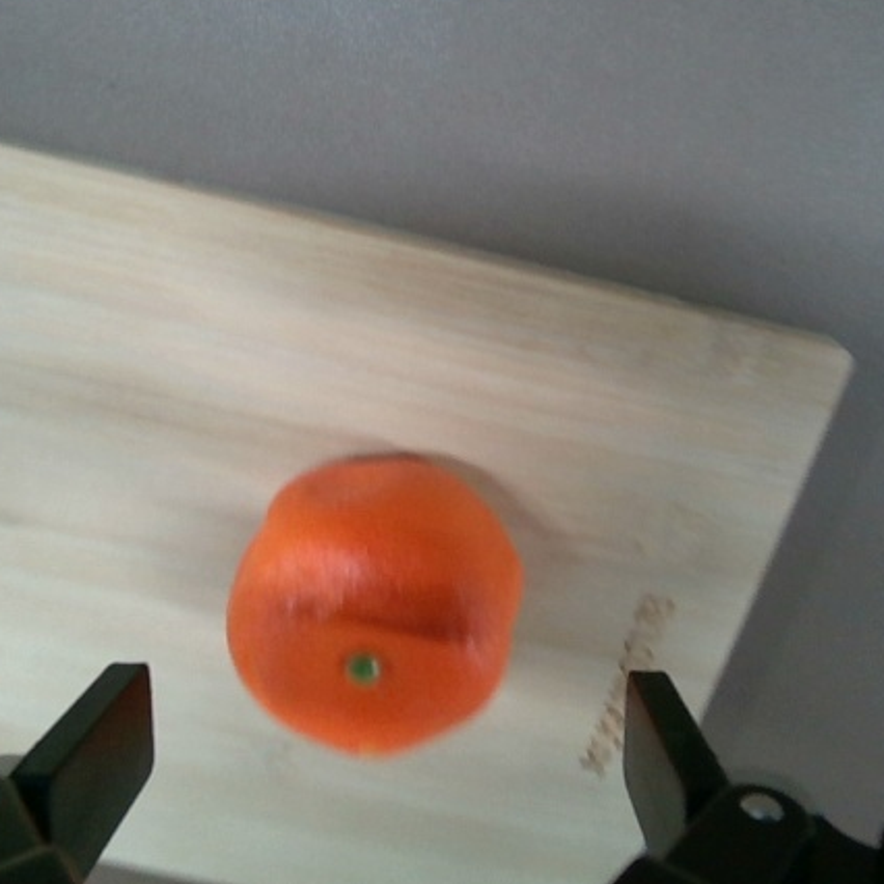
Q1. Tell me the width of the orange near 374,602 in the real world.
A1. 6.9 centimeters.

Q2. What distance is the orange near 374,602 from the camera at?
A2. 18.2 centimeters.

